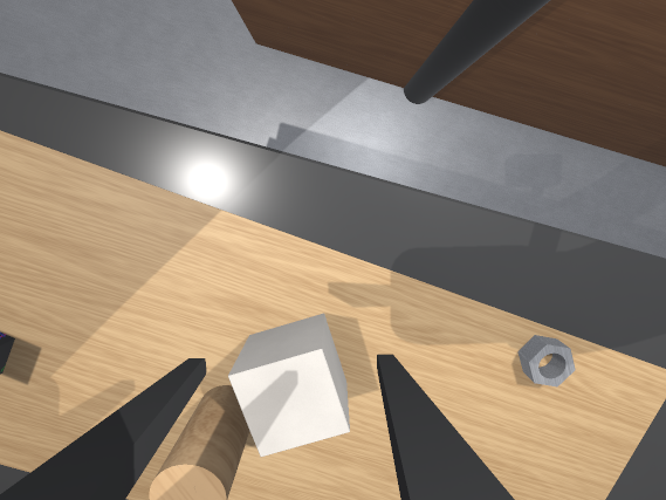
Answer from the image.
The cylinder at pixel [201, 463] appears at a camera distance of 21.2 cm.
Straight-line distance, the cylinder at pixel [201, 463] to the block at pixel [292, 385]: 6.6 cm.
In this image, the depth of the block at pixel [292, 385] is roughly 22.3 cm.
